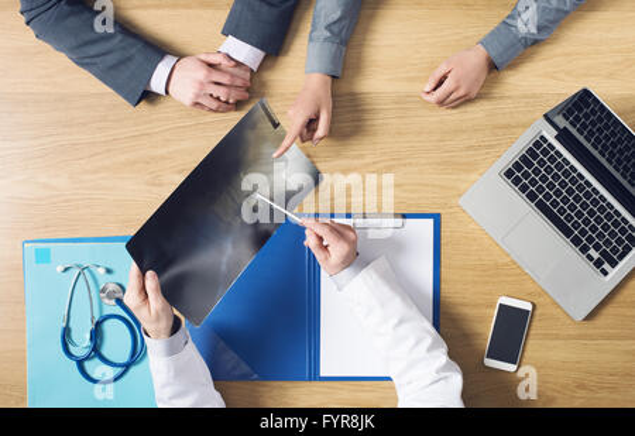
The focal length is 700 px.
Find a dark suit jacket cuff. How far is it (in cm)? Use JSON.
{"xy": [140, 74], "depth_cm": 128.4}
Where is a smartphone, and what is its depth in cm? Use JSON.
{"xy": [507, 333], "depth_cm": 129.5}
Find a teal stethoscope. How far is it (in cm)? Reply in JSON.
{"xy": [93, 337], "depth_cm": 130.0}
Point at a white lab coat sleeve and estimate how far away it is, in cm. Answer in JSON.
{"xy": [404, 339], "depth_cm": 124.6}
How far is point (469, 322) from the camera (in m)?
1.30
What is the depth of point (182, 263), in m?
1.19
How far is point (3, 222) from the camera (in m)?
1.32
